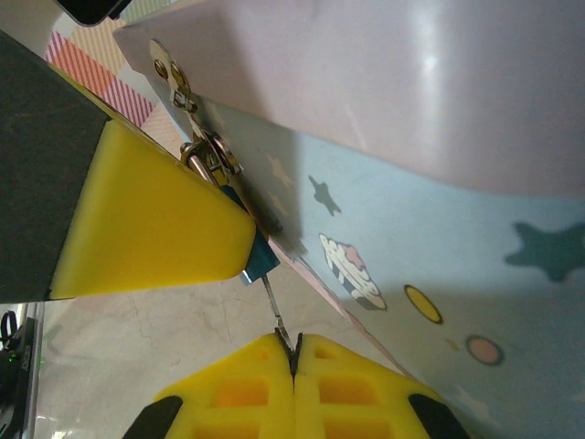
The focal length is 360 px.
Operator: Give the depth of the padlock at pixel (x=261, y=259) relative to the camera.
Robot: 10.2cm
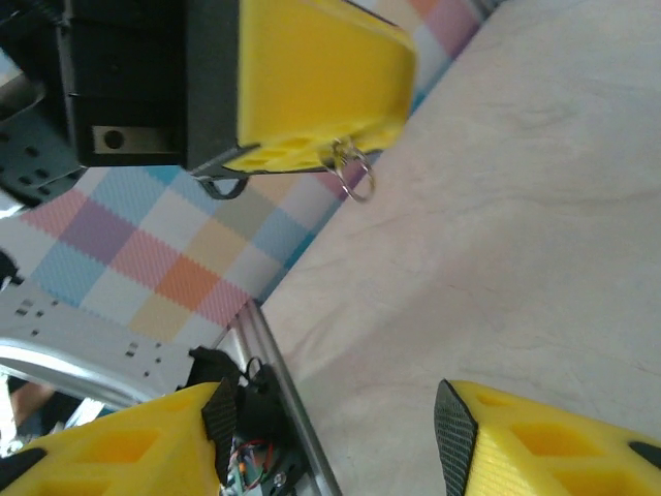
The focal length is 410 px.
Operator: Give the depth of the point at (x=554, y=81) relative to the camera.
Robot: 50.1cm
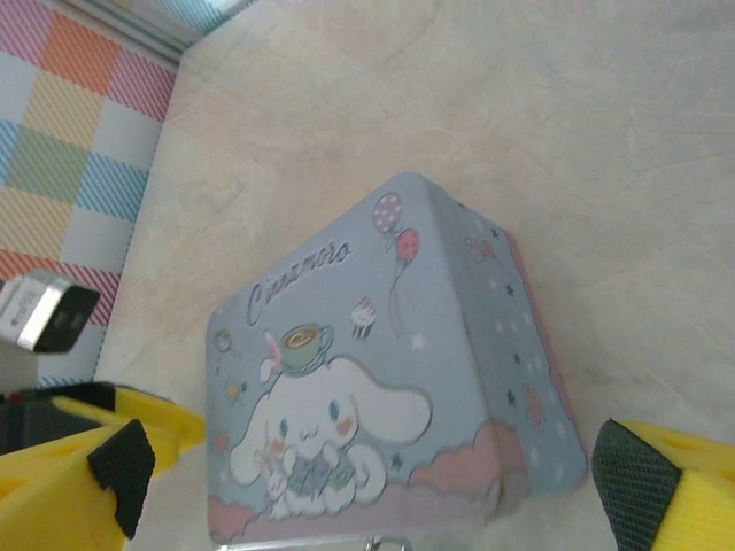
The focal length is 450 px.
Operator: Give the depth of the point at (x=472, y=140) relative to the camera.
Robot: 25.8cm
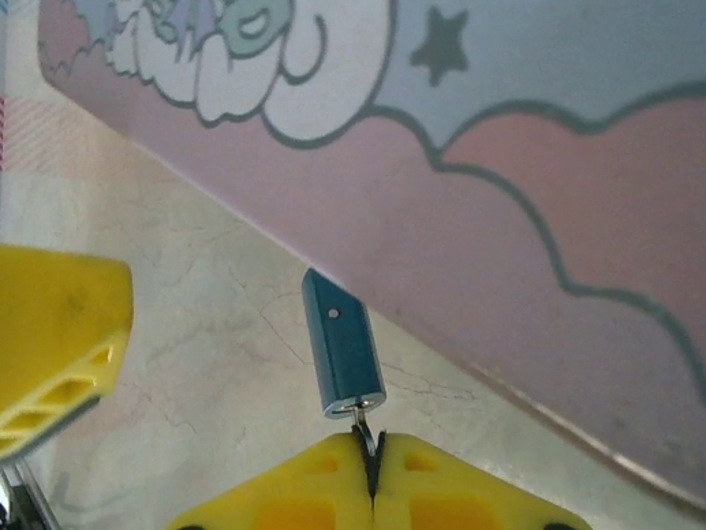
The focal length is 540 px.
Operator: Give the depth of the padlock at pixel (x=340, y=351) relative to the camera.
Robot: 10.3cm
